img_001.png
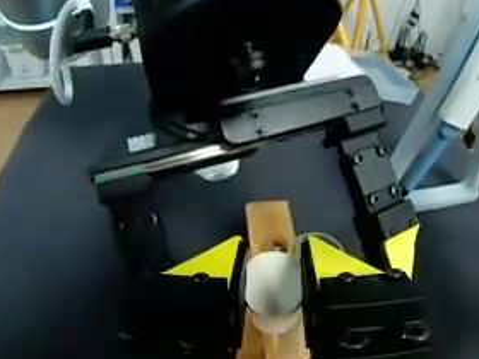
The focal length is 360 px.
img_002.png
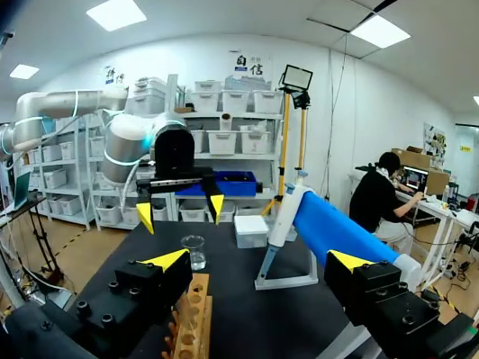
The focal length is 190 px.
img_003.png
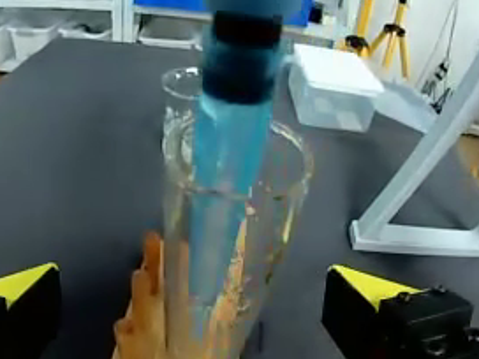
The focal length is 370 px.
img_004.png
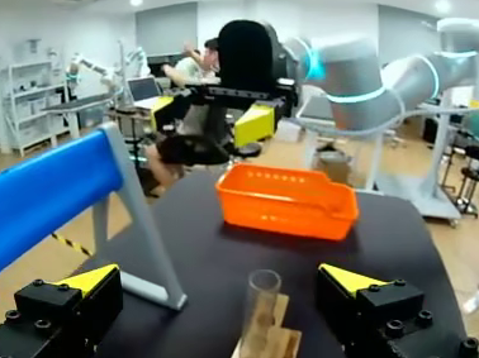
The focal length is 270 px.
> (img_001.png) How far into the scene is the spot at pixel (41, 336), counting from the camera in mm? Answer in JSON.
{"estimate_mm": 285}
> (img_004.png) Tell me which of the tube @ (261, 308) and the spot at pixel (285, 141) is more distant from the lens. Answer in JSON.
{"estimate": "spot at pixel (285, 141)"}
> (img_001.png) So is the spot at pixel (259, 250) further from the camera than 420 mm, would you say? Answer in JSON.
{"estimate": false}
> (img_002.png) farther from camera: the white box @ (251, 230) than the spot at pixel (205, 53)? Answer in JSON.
{"estimate": false}
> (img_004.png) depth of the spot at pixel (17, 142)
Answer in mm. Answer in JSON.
{"estimate_mm": 3156}
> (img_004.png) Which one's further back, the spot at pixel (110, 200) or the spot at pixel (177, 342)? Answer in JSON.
{"estimate": "spot at pixel (110, 200)"}
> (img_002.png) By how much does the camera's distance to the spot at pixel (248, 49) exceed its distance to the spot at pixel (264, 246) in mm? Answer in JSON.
{"estimate_mm": 1514}
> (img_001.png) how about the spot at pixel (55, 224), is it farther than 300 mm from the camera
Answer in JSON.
{"estimate": true}
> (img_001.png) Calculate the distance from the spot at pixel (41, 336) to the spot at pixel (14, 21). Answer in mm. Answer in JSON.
{"estimate_mm": 276}
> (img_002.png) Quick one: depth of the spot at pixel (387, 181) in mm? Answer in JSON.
{"estimate_mm": 1174}
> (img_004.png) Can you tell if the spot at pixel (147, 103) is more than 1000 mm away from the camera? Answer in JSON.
{"estimate": true}
